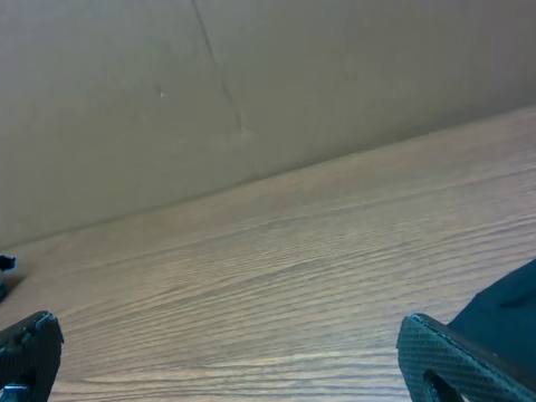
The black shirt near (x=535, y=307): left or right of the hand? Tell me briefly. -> The black shirt near (x=535, y=307)? right.
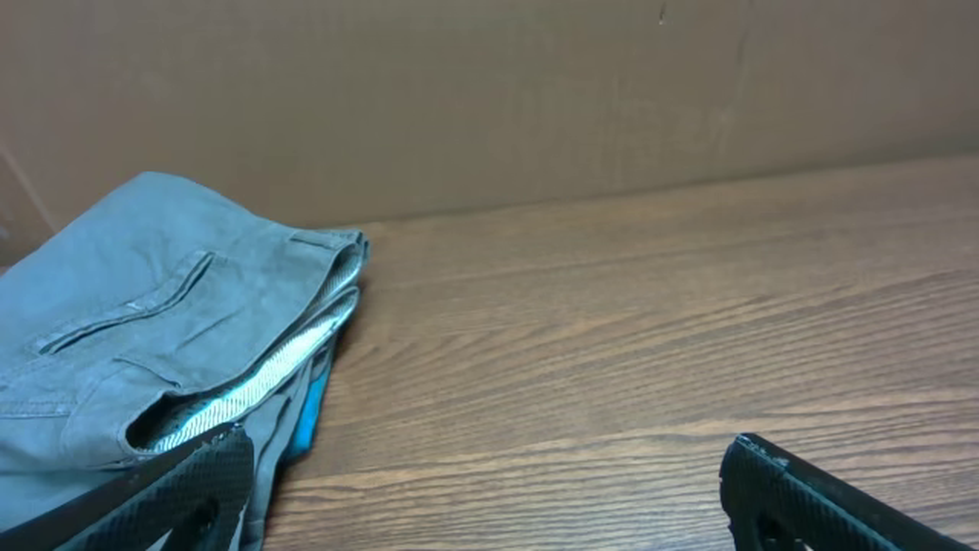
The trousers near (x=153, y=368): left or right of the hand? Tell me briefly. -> The trousers near (x=153, y=368)? left.
